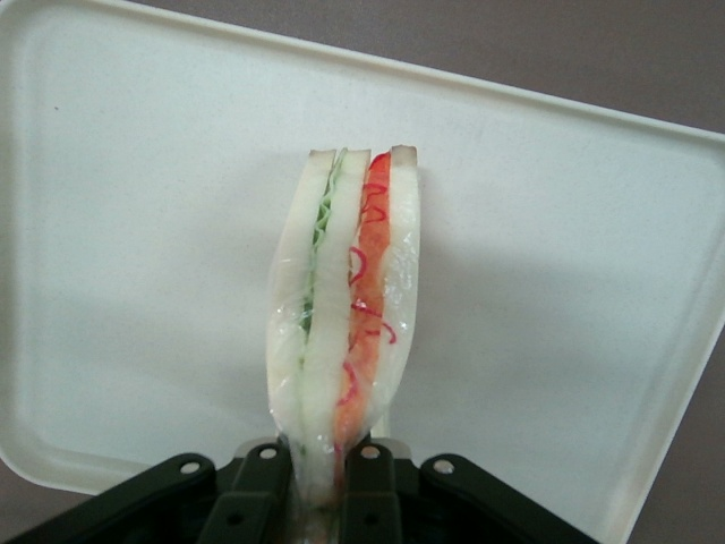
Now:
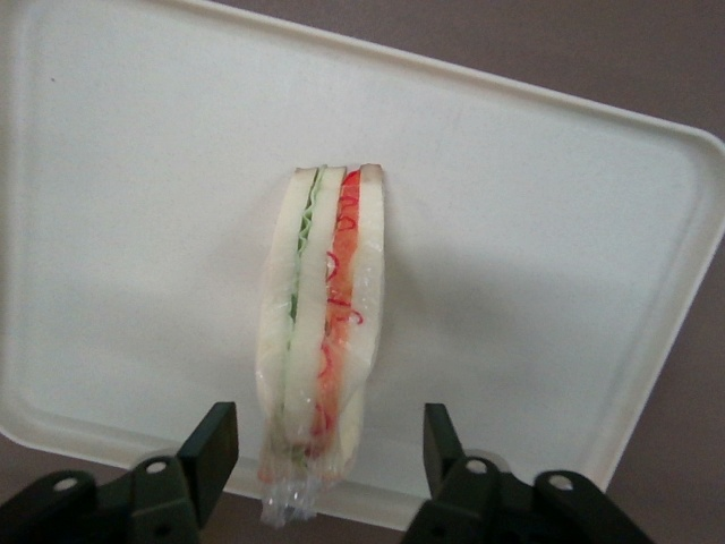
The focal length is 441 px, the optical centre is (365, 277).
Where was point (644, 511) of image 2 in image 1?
[682, 530]
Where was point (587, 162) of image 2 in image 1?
[615, 174]
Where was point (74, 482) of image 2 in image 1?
on the gripper
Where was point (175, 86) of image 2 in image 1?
[183, 110]
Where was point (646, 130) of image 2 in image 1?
[676, 139]
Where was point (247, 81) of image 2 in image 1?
[259, 102]
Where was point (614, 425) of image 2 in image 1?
[648, 442]
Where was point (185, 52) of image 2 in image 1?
[193, 75]
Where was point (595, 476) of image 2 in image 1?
[630, 495]
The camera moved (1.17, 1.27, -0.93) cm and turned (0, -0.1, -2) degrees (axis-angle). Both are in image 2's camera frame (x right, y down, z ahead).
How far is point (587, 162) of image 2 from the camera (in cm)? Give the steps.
Same point in image 1: (615, 174)
Lens distortion: small
With the camera's turn undone = (615, 174) rotated by (0, 0.1, 2) degrees = (619, 183)
Parallax in x = 619 - 587 = 32 px
Pixels from centre = 619 - 365 = 254 px
Depth = (focal length × move right - pixels from centre × move ahead) / parallax = (441 × 1.17 - 254 × (-0.93)) / 32 = (515.97 - (-236.22)) / 32 = 752.19 / 32 = 23.5 cm
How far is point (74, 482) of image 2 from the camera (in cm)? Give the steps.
Same point in image 1: it moves with the camera, so can't triangulate
Depth by eye ≈ 10.4 cm
